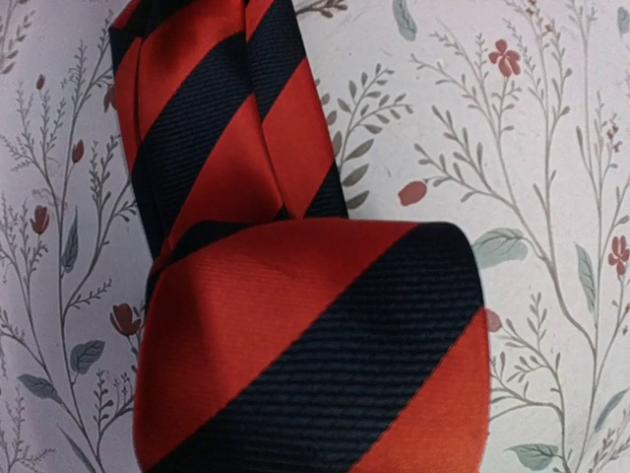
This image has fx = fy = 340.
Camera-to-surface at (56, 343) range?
101 mm
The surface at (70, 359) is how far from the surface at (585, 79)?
230 mm
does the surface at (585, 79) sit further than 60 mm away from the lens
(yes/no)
yes
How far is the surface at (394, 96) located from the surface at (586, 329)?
112 mm
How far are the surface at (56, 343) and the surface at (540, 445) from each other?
199 mm
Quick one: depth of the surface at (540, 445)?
97 mm
